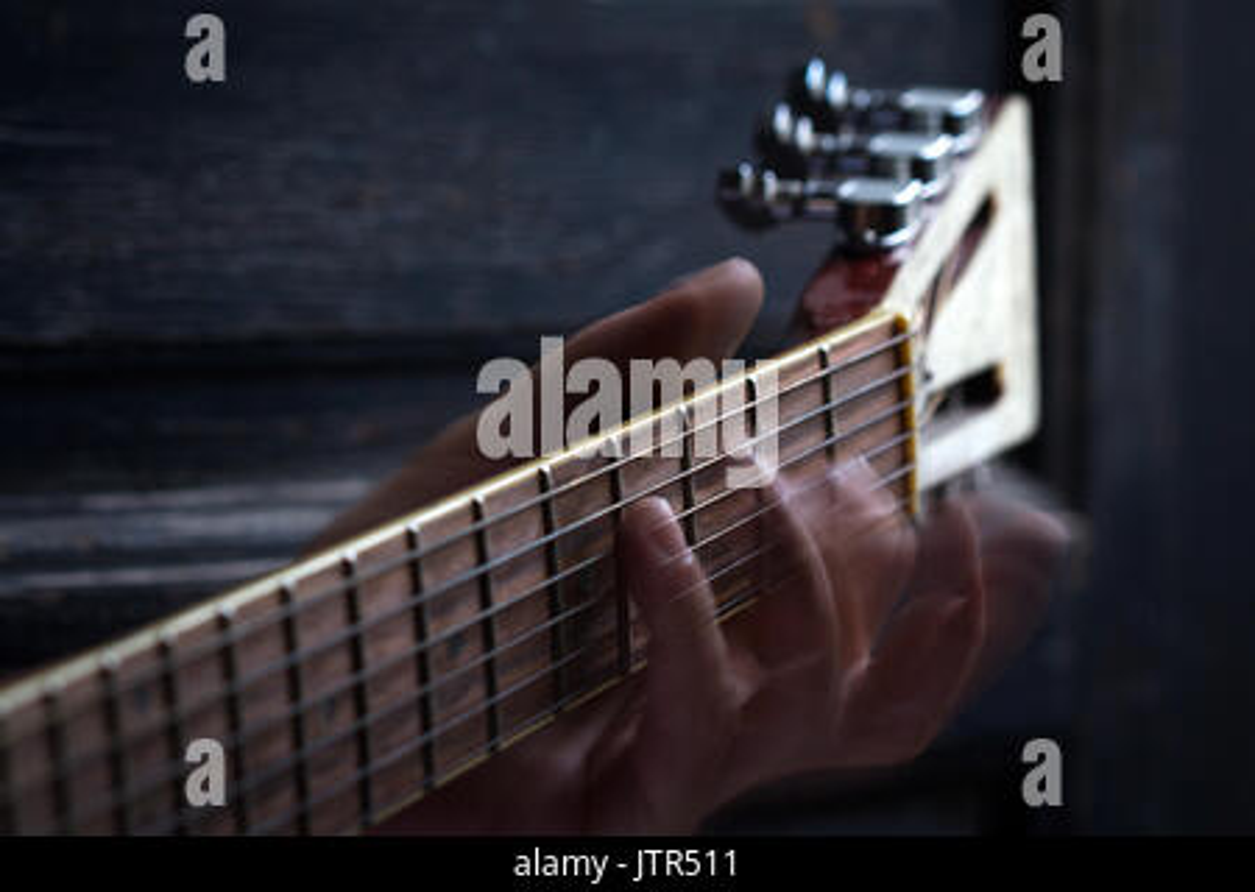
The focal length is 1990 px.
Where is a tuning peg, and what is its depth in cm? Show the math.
Pixel: (824, 202)
Endpoints: (718, 190), (918, 216)
Span in pixels = √((918 − 718)² + (216 − 190)²) = 202 px
Physical span ≈ 5.0 cm
Depth = focal length × physical span / span in pixels = 1990 × 5.0 / 202 = 49.3 cm
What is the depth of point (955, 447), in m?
0.518
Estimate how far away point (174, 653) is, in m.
0.370
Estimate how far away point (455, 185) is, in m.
0.640
